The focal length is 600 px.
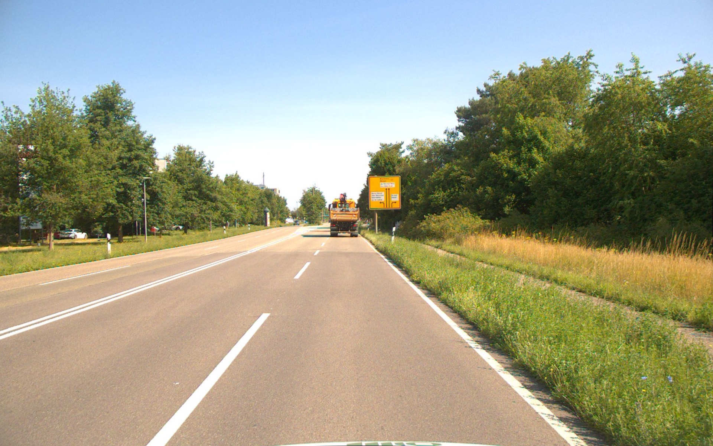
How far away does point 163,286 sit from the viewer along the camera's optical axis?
1375 cm

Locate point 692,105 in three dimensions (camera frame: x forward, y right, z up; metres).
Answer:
(29.51, 16.25, 5.34)

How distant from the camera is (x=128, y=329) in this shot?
27.9ft

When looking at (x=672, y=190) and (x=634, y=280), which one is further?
(x=672, y=190)

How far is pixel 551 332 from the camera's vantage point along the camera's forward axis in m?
6.71

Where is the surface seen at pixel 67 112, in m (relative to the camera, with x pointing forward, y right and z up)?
(41.03, -20.16, 6.94)

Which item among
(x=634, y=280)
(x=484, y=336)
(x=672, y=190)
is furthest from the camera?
(x=672, y=190)

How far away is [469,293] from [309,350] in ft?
13.6

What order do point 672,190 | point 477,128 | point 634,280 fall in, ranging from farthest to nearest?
point 477,128, point 672,190, point 634,280

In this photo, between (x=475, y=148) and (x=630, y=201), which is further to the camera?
(x=475, y=148)

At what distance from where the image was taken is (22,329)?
8.44 m

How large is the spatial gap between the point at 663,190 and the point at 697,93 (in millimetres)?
4689

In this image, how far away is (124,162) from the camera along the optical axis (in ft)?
174

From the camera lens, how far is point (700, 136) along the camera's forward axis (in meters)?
30.3

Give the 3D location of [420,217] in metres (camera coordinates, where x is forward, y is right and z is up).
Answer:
(51.28, 4.96, 0.13)

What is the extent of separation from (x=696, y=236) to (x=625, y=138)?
775 cm

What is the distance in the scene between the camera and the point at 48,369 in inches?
242

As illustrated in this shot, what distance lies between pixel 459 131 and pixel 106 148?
36511 millimetres

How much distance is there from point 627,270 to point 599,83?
25.4 meters

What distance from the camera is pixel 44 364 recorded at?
6338 mm

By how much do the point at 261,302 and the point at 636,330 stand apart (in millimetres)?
6617

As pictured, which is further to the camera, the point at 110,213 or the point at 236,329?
the point at 110,213

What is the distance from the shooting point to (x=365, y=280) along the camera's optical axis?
1559 centimetres
